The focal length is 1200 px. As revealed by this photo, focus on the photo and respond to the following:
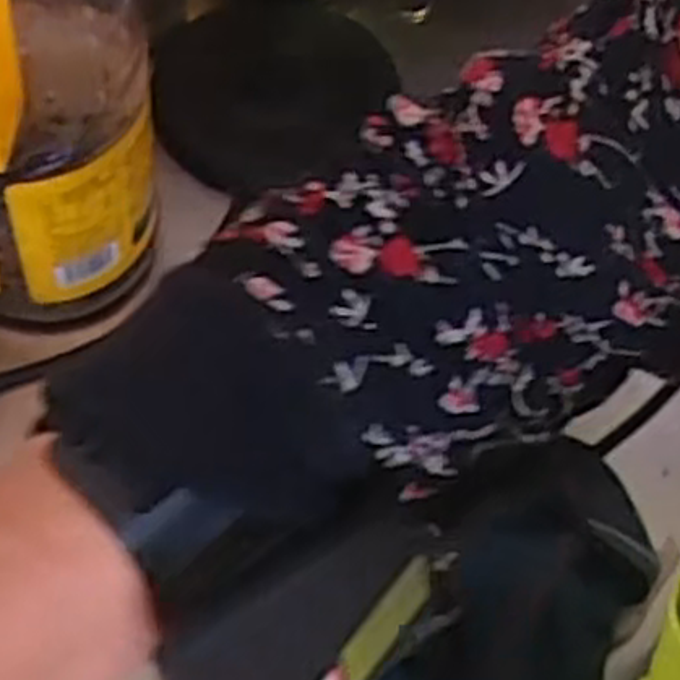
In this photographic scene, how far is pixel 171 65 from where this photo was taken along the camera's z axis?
0.67m

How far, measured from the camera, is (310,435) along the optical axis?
289mm

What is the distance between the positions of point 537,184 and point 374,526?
9.1 centimetres

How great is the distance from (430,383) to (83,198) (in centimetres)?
28.2

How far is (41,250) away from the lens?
557mm

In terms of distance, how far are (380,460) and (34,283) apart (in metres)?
0.32

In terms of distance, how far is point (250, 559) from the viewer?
0.28 meters

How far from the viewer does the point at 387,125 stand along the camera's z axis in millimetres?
315

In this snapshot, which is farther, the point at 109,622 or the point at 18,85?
the point at 18,85

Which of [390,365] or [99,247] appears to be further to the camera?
[99,247]

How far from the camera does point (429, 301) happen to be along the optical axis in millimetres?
296

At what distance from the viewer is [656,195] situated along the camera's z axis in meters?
0.26

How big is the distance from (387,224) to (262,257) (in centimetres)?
3.2

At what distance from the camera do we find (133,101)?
54.0 centimetres

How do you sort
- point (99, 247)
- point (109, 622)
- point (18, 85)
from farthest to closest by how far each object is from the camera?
1. point (99, 247)
2. point (18, 85)
3. point (109, 622)

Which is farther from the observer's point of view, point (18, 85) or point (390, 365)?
point (18, 85)

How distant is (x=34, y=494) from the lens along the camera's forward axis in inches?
10.79

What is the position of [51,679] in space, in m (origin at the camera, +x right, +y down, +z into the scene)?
(-0.063, 0.073, 0.269)

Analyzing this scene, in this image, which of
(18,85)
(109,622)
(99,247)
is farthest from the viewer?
(99,247)

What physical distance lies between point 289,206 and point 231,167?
38.2 cm

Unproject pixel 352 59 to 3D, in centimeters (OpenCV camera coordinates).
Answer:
(0.8, -17.4, 73.2)

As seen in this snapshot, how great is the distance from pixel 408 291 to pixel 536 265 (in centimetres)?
3.1

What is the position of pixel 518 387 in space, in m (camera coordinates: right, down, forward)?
(0.047, 0.012, 0.322)
